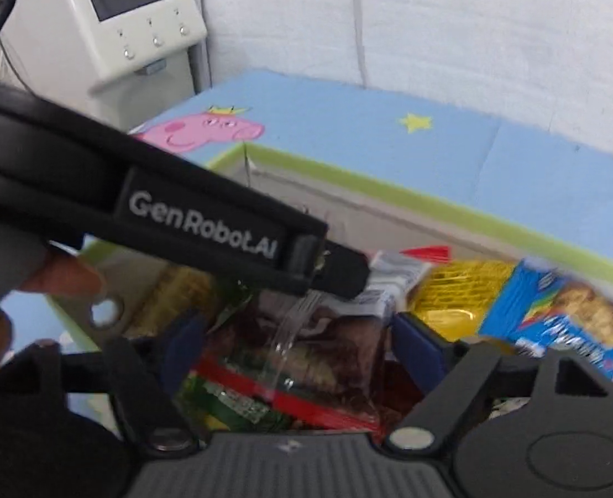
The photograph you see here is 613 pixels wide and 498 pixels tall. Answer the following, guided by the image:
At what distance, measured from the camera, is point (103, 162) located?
6.4 centimetres

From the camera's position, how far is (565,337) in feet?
0.409

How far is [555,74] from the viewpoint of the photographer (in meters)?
0.396

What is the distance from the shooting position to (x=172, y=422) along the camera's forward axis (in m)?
0.062

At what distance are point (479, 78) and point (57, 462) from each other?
0.543 m

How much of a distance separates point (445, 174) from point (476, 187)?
0.115 feet

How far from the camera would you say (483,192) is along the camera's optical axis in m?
0.355

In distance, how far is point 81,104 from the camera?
0.560m

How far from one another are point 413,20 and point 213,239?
1.649 feet

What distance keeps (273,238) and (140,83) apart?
63.8 centimetres

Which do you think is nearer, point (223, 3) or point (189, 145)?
point (189, 145)

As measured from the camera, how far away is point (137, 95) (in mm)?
610

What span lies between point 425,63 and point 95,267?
47.1 centimetres

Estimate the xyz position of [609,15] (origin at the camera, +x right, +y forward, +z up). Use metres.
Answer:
(0.347, 0.311, 0.253)

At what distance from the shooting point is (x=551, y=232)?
12.16 inches

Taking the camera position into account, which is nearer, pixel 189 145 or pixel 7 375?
pixel 7 375

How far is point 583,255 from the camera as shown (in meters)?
0.167

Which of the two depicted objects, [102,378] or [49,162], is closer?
[49,162]

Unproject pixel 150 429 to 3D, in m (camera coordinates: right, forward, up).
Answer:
(-0.025, 0.059, -0.030)

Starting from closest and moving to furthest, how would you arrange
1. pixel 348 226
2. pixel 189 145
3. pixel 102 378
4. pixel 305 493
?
1. pixel 305 493
2. pixel 102 378
3. pixel 348 226
4. pixel 189 145

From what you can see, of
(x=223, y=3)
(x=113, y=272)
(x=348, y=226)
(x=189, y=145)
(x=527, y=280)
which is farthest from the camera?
(x=223, y=3)

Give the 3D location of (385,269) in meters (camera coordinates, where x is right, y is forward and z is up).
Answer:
(0.033, 0.167, -0.009)

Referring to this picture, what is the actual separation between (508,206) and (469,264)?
20.0 cm
